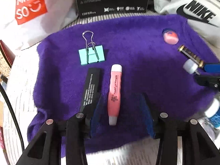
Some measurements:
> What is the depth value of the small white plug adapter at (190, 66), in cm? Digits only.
15.5
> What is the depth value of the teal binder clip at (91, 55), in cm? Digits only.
16.8
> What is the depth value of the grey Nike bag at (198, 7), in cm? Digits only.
19.6
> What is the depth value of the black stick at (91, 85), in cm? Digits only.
14.0
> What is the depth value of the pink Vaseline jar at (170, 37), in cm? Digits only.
19.7
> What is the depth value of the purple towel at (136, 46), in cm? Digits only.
19.8
